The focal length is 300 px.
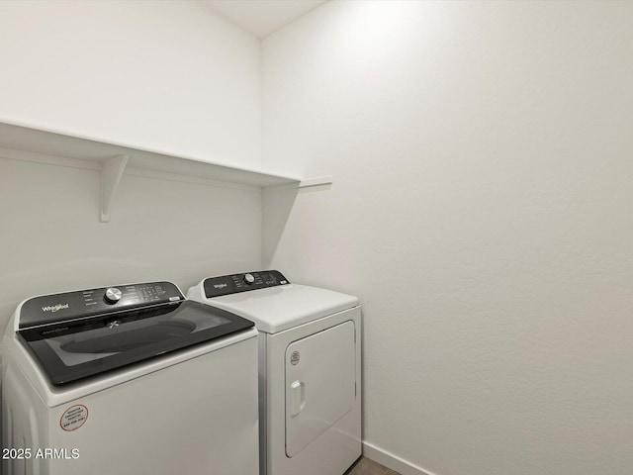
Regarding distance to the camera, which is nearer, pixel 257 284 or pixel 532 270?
pixel 532 270

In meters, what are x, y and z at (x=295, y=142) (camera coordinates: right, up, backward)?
(-0.15, 0.65, -2.08)

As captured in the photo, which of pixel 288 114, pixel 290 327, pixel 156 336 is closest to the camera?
pixel 156 336

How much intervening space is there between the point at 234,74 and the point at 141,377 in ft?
6.54

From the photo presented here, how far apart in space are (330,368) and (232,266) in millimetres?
996

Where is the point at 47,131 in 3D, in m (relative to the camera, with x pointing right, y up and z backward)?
(-0.89, 0.35, -1.01)

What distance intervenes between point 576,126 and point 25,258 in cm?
228

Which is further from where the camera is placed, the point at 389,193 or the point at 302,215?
the point at 302,215

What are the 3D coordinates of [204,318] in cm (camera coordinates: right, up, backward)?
(-46, -33, -126)

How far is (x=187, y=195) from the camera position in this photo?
1.83 m

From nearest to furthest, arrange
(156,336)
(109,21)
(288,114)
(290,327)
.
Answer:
(156,336)
(290,327)
(109,21)
(288,114)

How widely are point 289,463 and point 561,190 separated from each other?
5.14 feet

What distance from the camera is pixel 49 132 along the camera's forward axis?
3.34 feet

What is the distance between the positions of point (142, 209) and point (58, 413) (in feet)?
3.73

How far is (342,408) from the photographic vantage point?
1.56 m

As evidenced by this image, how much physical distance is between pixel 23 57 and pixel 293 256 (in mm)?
1621

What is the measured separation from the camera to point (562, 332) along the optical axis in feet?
3.90

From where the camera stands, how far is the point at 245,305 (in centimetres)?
149

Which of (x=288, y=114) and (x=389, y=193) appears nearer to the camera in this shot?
(x=389, y=193)

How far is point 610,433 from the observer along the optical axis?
1.10m

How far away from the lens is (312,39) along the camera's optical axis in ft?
6.51

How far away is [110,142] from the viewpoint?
1.16 metres

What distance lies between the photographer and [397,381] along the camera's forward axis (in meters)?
1.62
